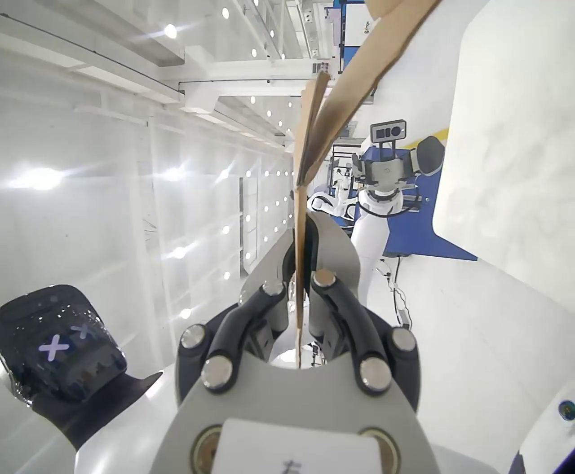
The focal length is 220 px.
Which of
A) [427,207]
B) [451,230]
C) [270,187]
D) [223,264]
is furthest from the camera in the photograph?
[270,187]

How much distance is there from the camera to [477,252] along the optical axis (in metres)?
0.465

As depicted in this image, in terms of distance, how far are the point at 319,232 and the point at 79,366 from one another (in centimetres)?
47.0

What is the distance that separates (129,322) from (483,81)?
5015 mm

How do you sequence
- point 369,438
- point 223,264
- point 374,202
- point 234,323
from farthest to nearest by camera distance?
point 223,264
point 374,202
point 234,323
point 369,438

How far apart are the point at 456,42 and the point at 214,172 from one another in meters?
4.971

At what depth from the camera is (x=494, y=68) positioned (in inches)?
18.22

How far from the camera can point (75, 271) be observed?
9.694 feet

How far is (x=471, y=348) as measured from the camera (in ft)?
4.188

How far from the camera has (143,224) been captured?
3839 millimetres

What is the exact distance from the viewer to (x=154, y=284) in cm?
403.0

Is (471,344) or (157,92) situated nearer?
(471,344)

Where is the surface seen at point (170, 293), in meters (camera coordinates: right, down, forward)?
(-2.565, 1.345, 4.346)

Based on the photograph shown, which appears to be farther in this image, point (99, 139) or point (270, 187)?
point (270, 187)

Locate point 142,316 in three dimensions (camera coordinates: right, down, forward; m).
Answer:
(-2.832, 1.629, 3.829)

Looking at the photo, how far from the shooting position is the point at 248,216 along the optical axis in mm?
6667

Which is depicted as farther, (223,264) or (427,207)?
(223,264)

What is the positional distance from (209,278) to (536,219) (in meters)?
5.697

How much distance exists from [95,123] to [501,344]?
16.968ft

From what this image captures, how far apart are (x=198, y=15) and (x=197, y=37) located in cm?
43.3

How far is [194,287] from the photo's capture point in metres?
4.891

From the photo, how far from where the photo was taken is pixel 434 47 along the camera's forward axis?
8.440ft

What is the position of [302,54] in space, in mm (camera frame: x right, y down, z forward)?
(204, -5175, 6226)
